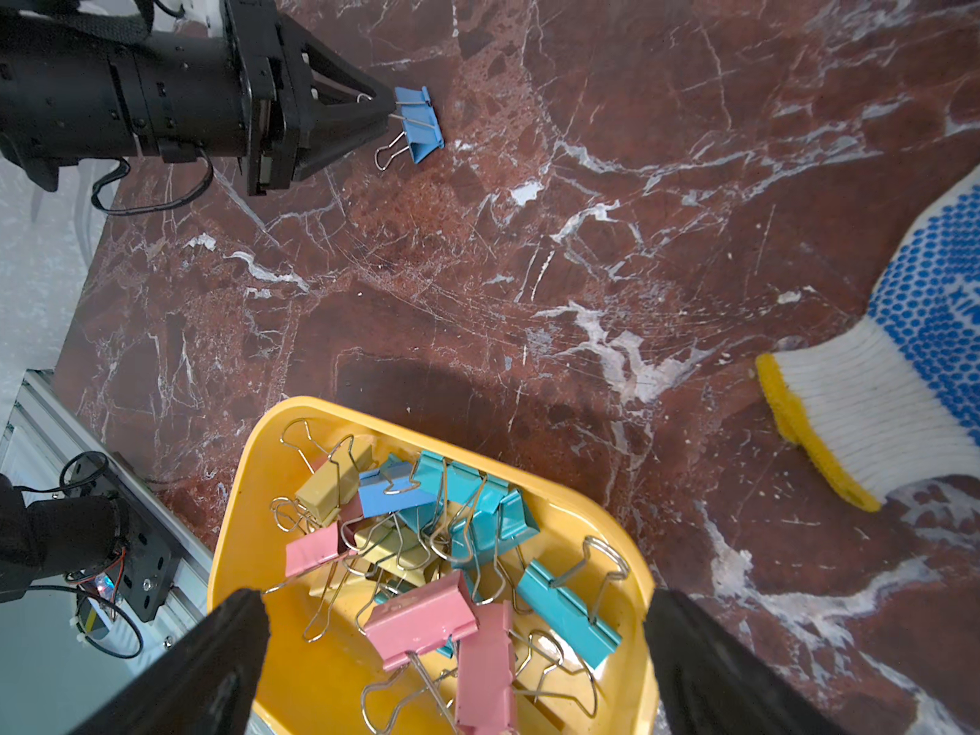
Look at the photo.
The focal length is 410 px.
What distance is the heaped binder clips at (433, 560) from the robot's fingertips? Tell me briefly.
Answer:
Close to 158 millimetres.
i need the depth for the storage box at (228, 547)
Tell me briefly.
Answer:
Maybe 263 millimetres.
How far sideways must you move the gripper to be aligned with the storage box at (228, 547)? Tell me briefly.
Answer:
Maybe 145 millimetres left.
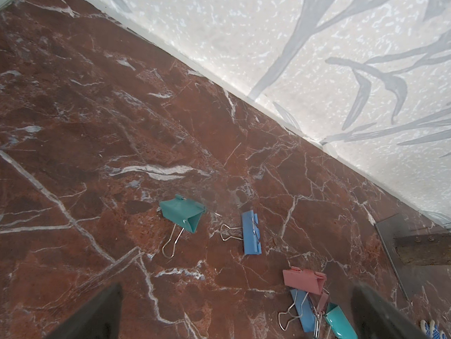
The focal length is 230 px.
What distance is the pink clip from the robot's fingertips? Tell me briefly.
Answer:
Close to 241 millimetres.
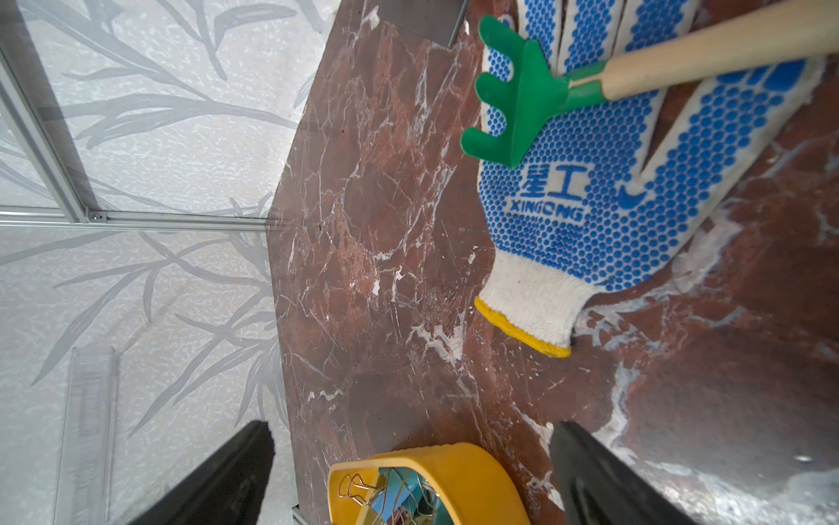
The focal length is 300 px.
What distance is the green hand rake at (518, 104) from the robot's fingertips? Tell me briefly.
Answer:
Close to 186 millimetres.
